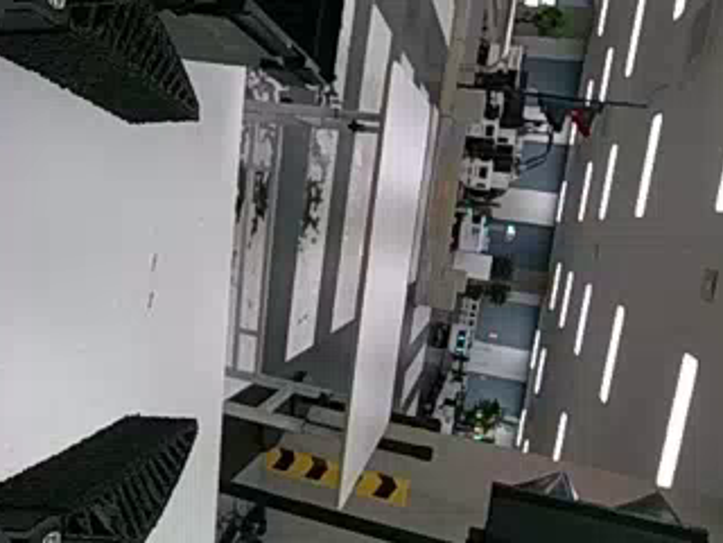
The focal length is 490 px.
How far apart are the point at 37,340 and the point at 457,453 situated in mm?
2824

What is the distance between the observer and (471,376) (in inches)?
517.28

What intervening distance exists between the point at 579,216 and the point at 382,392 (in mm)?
10217

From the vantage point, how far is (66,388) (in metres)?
0.396

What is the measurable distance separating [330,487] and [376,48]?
2.833 metres

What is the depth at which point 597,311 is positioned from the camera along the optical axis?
7479 millimetres

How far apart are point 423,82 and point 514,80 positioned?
416.7 centimetres

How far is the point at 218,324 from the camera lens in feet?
1.954

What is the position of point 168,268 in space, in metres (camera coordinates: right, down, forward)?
(-0.190, -0.003, 0.492)

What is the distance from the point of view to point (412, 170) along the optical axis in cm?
153.9

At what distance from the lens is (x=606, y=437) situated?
5.834m

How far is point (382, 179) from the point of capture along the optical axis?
4.053ft

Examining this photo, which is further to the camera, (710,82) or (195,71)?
(710,82)

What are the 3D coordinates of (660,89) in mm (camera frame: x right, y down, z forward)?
(3816, -2323, 6007)

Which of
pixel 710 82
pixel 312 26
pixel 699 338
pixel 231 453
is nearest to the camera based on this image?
pixel 312 26

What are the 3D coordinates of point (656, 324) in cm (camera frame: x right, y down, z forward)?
(300.4, 54.1, 482.6)

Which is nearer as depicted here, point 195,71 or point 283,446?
point 195,71

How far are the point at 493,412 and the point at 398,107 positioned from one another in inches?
432.71

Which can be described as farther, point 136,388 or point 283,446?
point 283,446

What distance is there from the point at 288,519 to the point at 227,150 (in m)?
2.588

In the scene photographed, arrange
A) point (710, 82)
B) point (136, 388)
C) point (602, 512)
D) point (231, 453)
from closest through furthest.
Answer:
point (136, 388), point (602, 512), point (231, 453), point (710, 82)

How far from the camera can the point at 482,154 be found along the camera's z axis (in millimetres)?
9146

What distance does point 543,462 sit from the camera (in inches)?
113.54
